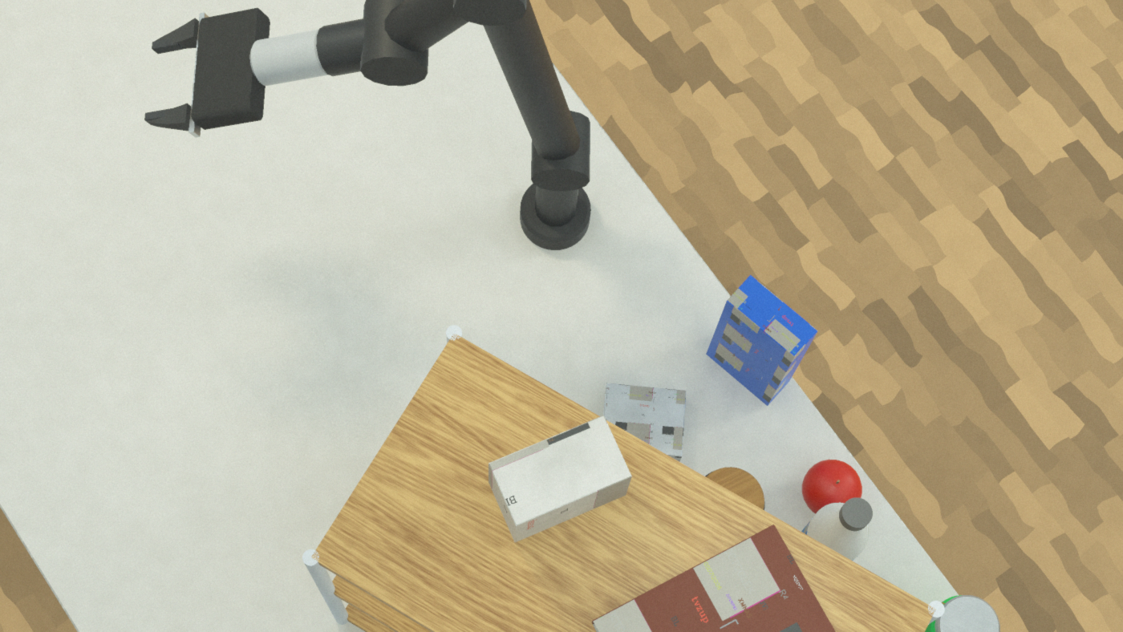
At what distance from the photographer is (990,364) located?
272.2cm

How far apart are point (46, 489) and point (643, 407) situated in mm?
658

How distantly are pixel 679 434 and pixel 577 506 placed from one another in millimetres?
423

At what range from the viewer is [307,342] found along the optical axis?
6.664 ft

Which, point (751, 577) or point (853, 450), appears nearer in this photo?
point (751, 577)

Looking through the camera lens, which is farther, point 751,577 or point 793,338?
point 793,338

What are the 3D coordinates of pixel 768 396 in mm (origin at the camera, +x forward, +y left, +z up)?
(2000, -229, -89)

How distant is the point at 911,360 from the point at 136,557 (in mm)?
1266

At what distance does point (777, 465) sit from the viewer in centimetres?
200.6

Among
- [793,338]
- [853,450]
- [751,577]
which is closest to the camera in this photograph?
[751,577]

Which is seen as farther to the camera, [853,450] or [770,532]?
[853,450]

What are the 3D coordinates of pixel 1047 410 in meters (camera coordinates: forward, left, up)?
(2.703, -0.727, -0.141)

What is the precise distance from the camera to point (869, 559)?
6.488ft

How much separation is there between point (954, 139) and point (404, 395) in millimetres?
1198

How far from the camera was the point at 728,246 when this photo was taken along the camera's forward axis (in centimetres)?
276.6

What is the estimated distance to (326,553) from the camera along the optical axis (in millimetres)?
1603

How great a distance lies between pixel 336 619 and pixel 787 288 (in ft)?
3.564

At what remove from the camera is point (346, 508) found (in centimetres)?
161.6

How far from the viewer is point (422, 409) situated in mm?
1647

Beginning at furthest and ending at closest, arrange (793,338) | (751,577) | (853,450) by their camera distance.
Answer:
1. (853,450)
2. (793,338)
3. (751,577)

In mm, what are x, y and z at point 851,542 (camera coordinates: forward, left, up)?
(1809, -290, -227)

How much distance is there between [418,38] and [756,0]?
1382mm

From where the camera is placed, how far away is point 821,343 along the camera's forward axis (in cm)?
272.3
